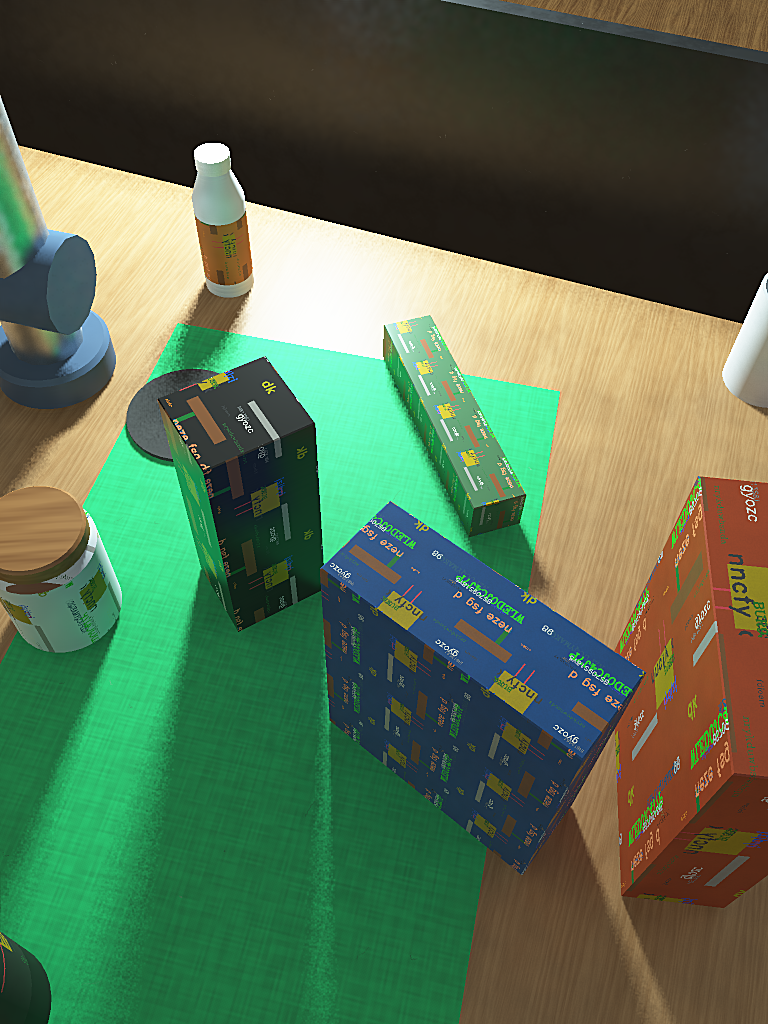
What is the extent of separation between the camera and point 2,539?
595 millimetres

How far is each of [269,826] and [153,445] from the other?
0.334 meters

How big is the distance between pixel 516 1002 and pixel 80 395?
572 mm

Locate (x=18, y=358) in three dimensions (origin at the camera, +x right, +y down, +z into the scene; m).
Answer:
(-0.309, -0.130, 0.787)

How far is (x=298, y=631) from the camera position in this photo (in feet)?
2.234

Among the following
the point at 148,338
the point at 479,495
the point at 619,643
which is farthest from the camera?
the point at 148,338

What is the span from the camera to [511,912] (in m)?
0.571

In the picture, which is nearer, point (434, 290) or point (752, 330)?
point (752, 330)

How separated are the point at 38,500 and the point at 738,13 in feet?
9.357

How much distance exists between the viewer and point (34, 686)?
65.1cm

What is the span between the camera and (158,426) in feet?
2.583

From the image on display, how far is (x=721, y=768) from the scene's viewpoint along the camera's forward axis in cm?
42.0

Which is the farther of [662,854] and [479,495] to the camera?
[479,495]

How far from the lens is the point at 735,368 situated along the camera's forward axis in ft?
2.674

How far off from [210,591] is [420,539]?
0.259 m

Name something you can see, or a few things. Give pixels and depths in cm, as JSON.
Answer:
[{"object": "jar", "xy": [55, 570], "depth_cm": 59.0}, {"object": "bottle", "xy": [221, 223], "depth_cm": 82.1}]

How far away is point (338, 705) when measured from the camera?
0.606 meters

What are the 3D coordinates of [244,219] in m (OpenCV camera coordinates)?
(-0.125, -0.263, 0.837)
